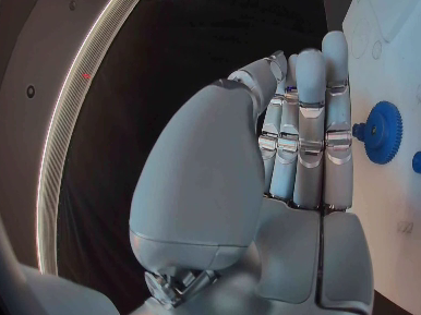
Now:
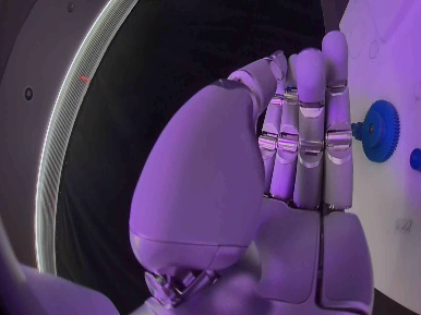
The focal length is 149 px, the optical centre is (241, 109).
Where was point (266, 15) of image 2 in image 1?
[269, 14]
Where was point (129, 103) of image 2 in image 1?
[131, 100]
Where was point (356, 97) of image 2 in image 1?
[358, 98]
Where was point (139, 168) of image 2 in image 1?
[140, 166]
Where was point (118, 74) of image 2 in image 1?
[120, 72]
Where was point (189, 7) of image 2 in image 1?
[191, 5]
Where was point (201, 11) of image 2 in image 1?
[203, 9]
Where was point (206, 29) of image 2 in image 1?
[208, 28]
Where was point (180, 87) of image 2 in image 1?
[182, 86]
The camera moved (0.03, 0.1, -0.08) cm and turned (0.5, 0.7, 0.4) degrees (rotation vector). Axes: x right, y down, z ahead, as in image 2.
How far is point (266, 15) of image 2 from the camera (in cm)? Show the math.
Match in image 1: (269, 14)
Lens distortion: too large to triangulate
Estimated depth ≈ 79.0 cm
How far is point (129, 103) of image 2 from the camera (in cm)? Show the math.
Match in image 1: (131, 100)
Lens distortion: too large to triangulate
Estimated depth ≈ 70.3 cm
